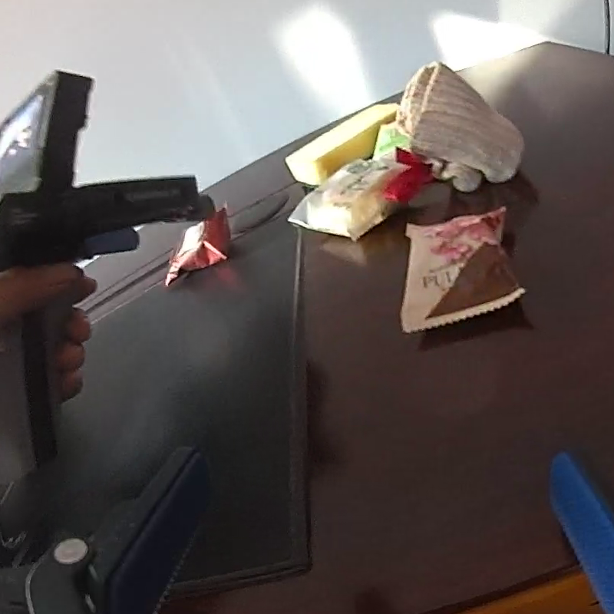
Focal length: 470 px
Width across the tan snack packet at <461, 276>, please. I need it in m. ~0.046 m
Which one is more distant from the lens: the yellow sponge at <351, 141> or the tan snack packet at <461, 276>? The yellow sponge
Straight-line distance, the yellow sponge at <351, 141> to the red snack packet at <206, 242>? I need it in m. ~0.144 m
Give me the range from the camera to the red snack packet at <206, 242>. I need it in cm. ~35.1 cm
